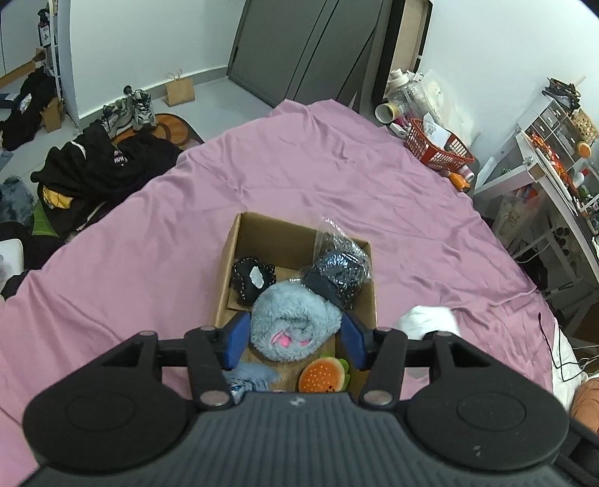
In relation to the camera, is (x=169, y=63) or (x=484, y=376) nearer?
(x=484, y=376)

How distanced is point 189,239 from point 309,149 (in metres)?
0.285

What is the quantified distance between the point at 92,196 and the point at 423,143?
942 mm

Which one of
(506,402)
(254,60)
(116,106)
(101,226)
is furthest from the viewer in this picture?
(254,60)

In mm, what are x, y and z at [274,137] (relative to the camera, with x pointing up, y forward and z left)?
(205, 483, 40)

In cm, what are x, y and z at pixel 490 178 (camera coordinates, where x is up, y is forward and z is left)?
(27.6, 86.3, -75.2)

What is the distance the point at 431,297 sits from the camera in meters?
0.415

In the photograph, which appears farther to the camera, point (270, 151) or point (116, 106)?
point (116, 106)

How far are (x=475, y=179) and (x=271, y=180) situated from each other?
784 mm

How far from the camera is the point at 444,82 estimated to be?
0.823m

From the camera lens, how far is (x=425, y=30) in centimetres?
71.9

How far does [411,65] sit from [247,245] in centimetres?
99.8

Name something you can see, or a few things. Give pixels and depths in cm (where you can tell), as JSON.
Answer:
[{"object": "pink sheet", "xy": [318, 180], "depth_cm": 47.0}, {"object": "fluffy blue plush", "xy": [296, 324], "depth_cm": 27.5}, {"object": "cardboard box", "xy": [230, 258], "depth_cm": 25.4}, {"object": "clear plastic bag", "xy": [343, 264]}]

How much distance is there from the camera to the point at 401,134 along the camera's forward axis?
72.7 cm

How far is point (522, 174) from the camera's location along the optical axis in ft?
1.649

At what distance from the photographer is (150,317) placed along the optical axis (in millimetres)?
280

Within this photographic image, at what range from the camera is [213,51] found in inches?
46.26

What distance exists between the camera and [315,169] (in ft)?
1.571
